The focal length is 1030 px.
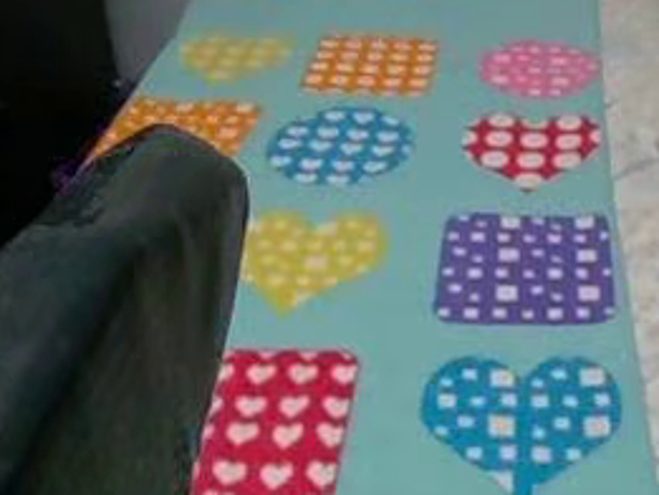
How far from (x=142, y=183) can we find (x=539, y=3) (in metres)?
1.117

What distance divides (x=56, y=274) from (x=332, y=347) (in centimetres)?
64.7

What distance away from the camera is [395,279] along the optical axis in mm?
768

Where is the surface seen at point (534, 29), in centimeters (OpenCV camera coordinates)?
(22.2, -23.7, 109.0)

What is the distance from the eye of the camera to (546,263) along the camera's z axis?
2.510ft

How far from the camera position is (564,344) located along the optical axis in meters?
0.694

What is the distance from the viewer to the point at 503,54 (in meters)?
1.045

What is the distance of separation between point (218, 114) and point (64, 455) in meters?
0.926

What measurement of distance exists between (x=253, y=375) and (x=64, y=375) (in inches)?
25.20

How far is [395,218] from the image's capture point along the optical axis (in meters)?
0.830

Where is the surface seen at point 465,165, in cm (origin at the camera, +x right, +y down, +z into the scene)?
(11.8, -7.1, 88.3)

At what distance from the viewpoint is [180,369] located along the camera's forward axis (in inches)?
3.38

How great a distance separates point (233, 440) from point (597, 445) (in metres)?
0.221

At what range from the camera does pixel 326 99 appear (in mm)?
994

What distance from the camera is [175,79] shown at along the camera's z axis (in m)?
1.043

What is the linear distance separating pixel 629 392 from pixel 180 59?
0.613m

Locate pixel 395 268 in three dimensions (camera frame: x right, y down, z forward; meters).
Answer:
(0.051, 0.015, 0.779)

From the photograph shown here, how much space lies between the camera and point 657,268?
2.469ft
